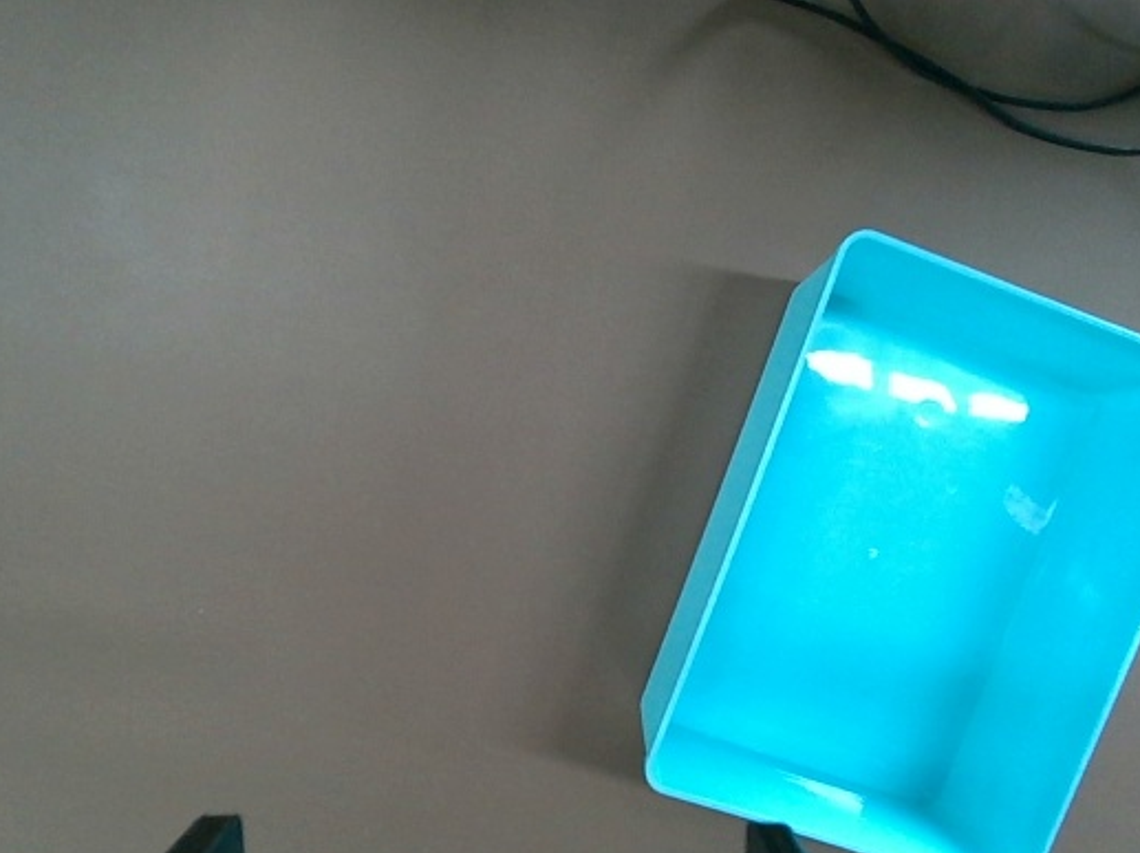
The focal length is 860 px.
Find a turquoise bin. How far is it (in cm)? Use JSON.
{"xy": [973, 466], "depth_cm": 55.7}
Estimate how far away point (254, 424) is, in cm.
53.2
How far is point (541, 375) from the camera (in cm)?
53.6
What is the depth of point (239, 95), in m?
0.507
